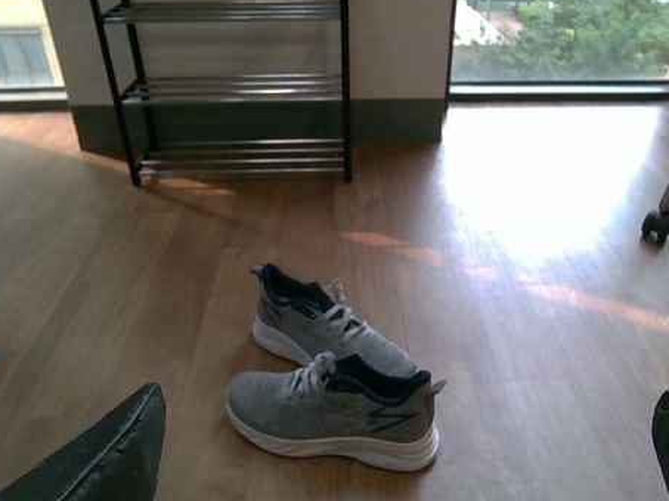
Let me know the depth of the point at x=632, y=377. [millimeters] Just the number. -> 774
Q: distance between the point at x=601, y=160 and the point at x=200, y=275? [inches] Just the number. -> 38.7
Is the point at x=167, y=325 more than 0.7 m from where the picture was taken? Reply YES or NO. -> YES
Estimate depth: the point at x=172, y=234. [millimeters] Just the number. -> 1150
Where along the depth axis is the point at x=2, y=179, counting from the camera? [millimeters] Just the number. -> 1391
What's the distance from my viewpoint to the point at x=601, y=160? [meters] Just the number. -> 1.391
